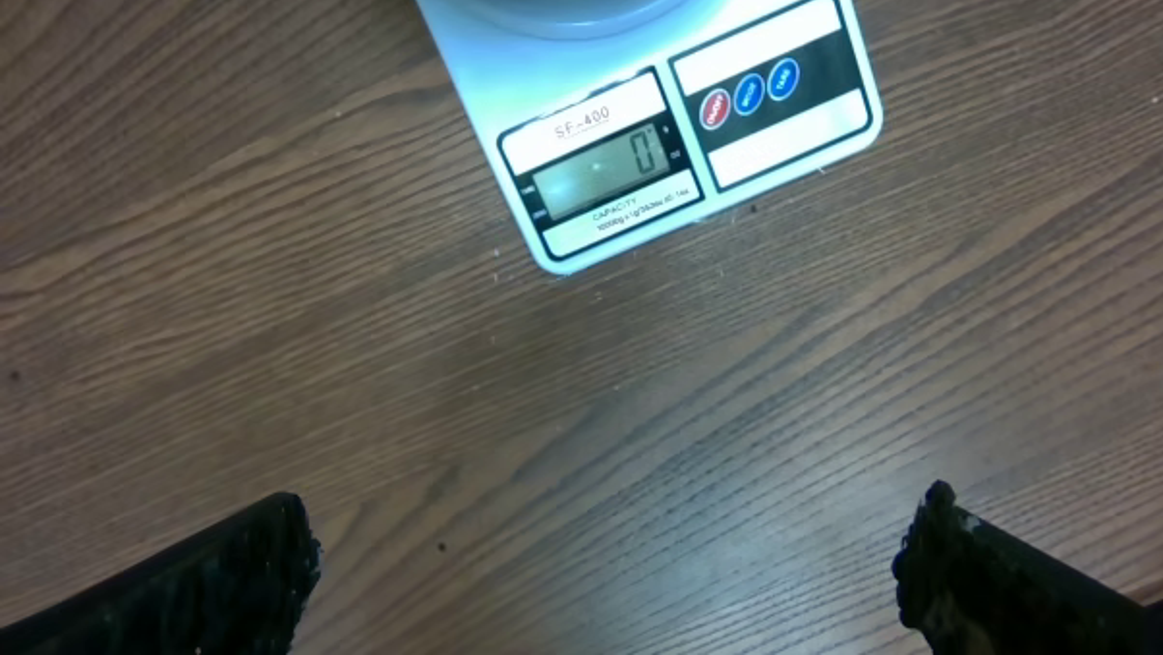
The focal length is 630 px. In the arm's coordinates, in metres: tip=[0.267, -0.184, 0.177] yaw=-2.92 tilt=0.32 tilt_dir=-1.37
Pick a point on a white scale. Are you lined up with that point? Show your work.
White scale: at (653, 107)
Where the gripper would land: (615, 327)
Error right in the picture ≈ 0.014 m
Error up in the picture ≈ 0.090 m
Picture right, in the arm's axes = (cos(yaw), sin(yaw)) = (cos(-2.92), sin(-2.92)) = (-0.976, -0.220)
Picture up, in the arm's axes = (-sin(yaw), cos(yaw)) = (0.220, -0.976)
Move = error right × picture right + error up × picture up = 0.014 × (-0.976, -0.220) + 0.090 × (0.220, -0.976) = (0.006, -0.091) m
New position = tip + move = (0.267, -0.184) + (0.006, -0.091) = (0.273, -0.275) m
Length of the move = √(0.006² + (-0.091)²) = 0.091 m
Lined up (within 0.02 m)? 0.091 ≥ 0.02, so no
